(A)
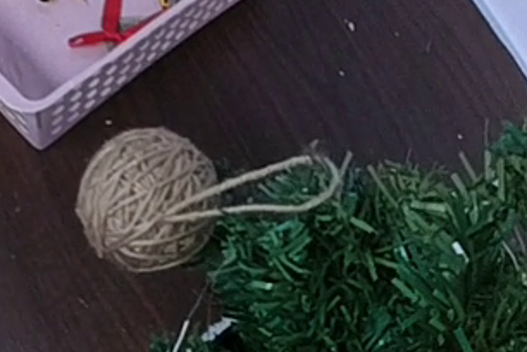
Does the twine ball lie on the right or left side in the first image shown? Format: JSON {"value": "left"}
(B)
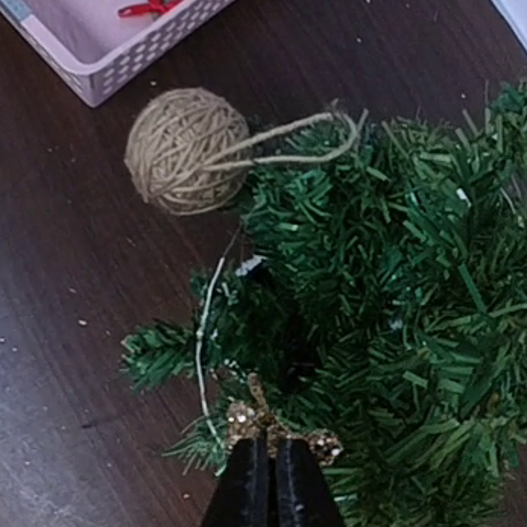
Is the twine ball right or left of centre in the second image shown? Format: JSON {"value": "left"}
